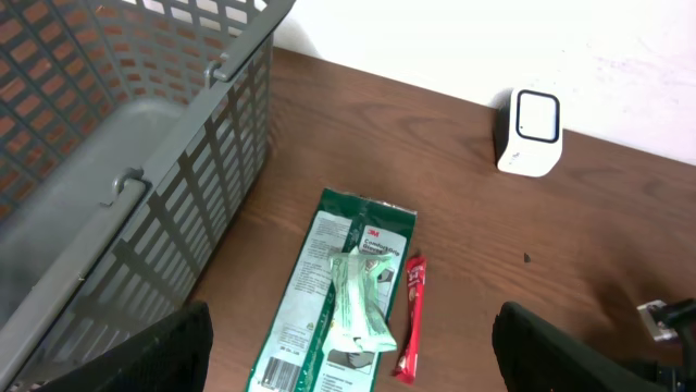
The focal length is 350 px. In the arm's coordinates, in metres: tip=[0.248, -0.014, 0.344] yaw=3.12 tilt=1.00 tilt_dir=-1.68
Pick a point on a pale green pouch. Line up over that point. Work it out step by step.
Pale green pouch: at (359, 331)
Where the gripper would land: (299, 386)
Offset right in the image ≈ 0.059 m
Offset up in the image ≈ 0.053 m
Image right, in the arm's axes = (cos(yaw), sin(yaw)) = (cos(3.12), sin(3.12)) = (-1.000, 0.022)
Image up, in the arm's axes = (-sin(yaw), cos(yaw)) = (-0.022, -1.000)
Move = offset right · image right + offset up · image up = 0.059 · (-1.000, 0.022) + 0.053 · (-0.022, -1.000) = (-0.060, -0.052) m
Target = tip + move = (0.248, -0.014) + (-0.060, -0.052) = (0.188, -0.066) m
Distance to move = √((-0.060)² + (-0.052)²) = 0.079 m
Lined up already (within 0.02 m)? 0.079 ≥ 0.02, so no
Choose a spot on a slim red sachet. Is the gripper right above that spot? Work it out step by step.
Slim red sachet: at (405, 371)
Where the gripper would land: (299, 386)
Offset right in the image ≈ 0.117 m
Offset up in the image ≈ 0.016 m
Image right, in the arm's axes = (cos(yaw), sin(yaw)) = (cos(3.12), sin(3.12)) = (-1.000, 0.022)
Image up, in the arm's axes = (-sin(yaw), cos(yaw)) = (-0.022, -1.000)
Move = offset right · image right + offset up · image up = 0.117 · (-1.000, 0.022) + 0.016 · (-0.022, -1.000) = (-0.117, -0.013) m
Target = tip + move = (0.248, -0.014) + (-0.117, -0.013) = (0.131, -0.027) m
Distance to move = √((-0.117)² + (-0.013)²) = 0.118 m
Lined up (within 0.02 m)? 0.118 ≥ 0.02, so no
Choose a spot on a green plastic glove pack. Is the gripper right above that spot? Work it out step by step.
Green plastic glove pack: at (361, 228)
Where the gripper would land: (299, 386)
Offset right in the image ≈ 0.068 m
Offset up in the image ≈ 0.195 m
Image right, in the arm's axes = (cos(yaw), sin(yaw)) = (cos(3.12), sin(3.12)) = (-1.000, 0.022)
Image up, in the arm's axes = (-sin(yaw), cos(yaw)) = (-0.022, -1.000)
Move = offset right · image right + offset up · image up = 0.068 · (-1.000, 0.022) + 0.195 · (-0.022, -1.000) = (-0.072, -0.194) m
Target = tip + move = (0.248, -0.014) + (-0.072, -0.194) = (0.176, -0.208) m
Distance to move = √((-0.072)² + (-0.194)²) = 0.207 m
Lined up (within 0.02 m)? 0.207 ≥ 0.02, so no
